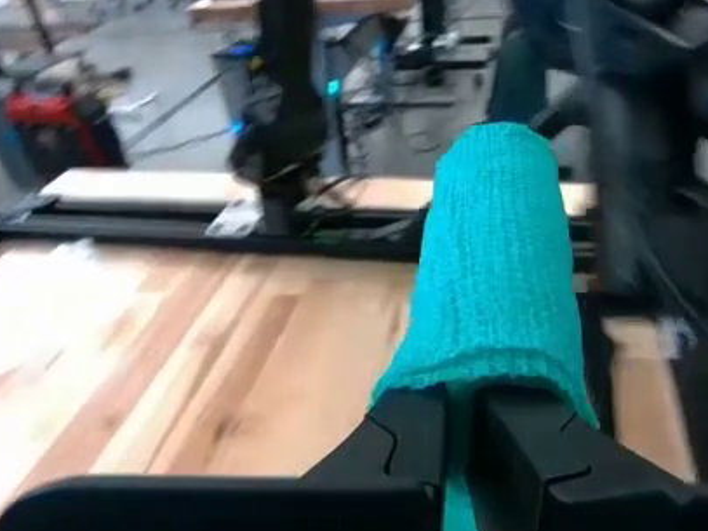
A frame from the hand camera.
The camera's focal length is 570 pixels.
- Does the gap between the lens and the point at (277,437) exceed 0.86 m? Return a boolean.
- false
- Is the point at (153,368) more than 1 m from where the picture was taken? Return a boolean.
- false
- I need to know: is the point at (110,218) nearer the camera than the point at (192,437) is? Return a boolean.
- false
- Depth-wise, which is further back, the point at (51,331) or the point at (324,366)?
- the point at (51,331)
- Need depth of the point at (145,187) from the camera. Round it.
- 0.76 m
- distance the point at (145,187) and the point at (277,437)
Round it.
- 0.47 m
